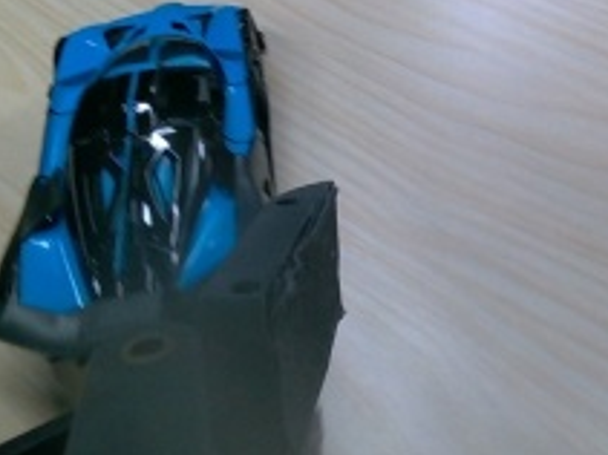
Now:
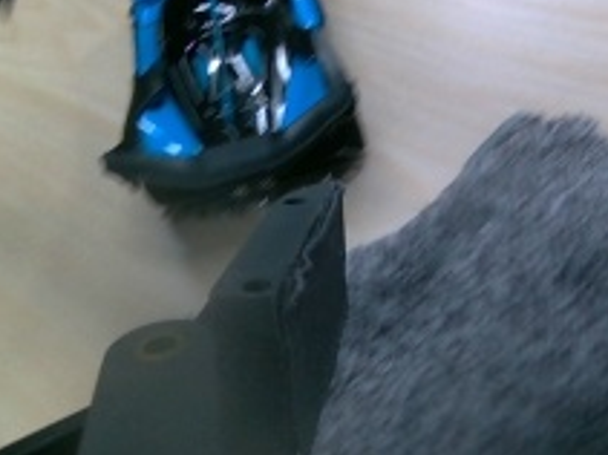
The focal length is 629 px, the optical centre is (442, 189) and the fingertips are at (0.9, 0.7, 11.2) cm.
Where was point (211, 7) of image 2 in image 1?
[129, 109]
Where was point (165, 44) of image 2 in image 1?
[73, 147]
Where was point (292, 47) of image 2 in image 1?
[212, 171]
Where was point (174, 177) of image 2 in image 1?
[47, 343]
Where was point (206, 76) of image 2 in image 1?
[108, 199]
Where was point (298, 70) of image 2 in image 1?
[213, 201]
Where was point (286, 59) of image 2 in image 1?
[202, 187]
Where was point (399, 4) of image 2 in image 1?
[351, 106]
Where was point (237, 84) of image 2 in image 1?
[141, 214]
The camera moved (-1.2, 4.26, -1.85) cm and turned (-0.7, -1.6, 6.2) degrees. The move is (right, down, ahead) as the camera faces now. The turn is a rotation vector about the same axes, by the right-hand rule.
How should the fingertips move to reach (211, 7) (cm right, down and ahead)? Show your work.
Same point in image 1: (129, 109)
Lens distortion: small
Corrected for the turn = (129, 109) rotated by (0.7, 1.6, -6.2) degrees = (143, 135)
Disparity in y = 135 - 7 = 128 px
Pixels from centre = 135 - 189 = -54 px
Depth = (focal length * move down - pixels from centre * move ahead) / disparity = (629 * 4.26 - (-54) * (-1.85)) / 128 = (2679.54 - 99.9) / 128 = 2579.64 / 128 = 20.2 cm
Right of the camera = (x - centre x) * depth / focal length = (211 - 442) * 20.2 / 629 = -7.4 cm
Down from the camera = (y - centre y) * depth / focal length = (7 - 189) * 20.2 / 629 = -5.8 cm
Offset = (right, down, depth) - fingertips = (-7.4, -5.8, 20.2) - (0.9, 0.7, 11.2) = (-8.3, -6.5, 9.0) cm
Between the fingers? no
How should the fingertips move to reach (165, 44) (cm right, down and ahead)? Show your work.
Same point in image 1: (73, 147)
Lens distortion: small
Corrected for the turn = (73, 147) rotated by (0.7, 1.6, -6.2) degrees = (93, 179)
Disparity in y = 179 - 44 = 135 px
Pixels from centre = 179 - 189 = -10 px
Depth = (focal length * move down - pixels from centre * move ahead) / disparity = (629 * 4.26 - (-10) * (-1.85)) / 135 = (2679.54 - 18.5) / 135 = 2661.04 / 135 = 19.7 cm
Right of the camera = (x - centre x) * depth / focal length = (165 - 442) * 19.7 / 629 = -8.7 cm
Down from the camera = (y - centre y) * depth / focal length = (44 - 189) * 19.7 / 629 = -4.5 cm
Offset = (right, down, depth) - fingertips = (-8.7, -4.5, 19.7) - (0.9, 0.7, 11.2) = (-9.6, -5.2, 8.5) cm
Between the fingers? no
